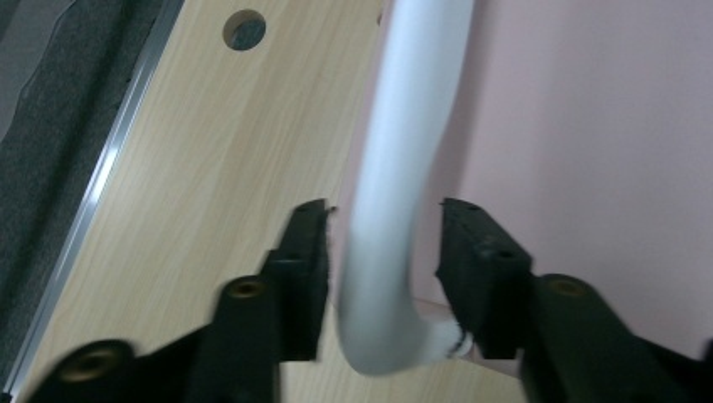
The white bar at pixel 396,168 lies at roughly 9 cm from the camera.
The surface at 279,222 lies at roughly 35 cm from the camera.
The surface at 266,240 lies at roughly 35 cm from the camera.
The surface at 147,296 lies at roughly 36 cm from the camera.
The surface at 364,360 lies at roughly 10 cm from the camera.
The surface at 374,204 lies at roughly 9 cm from the camera.
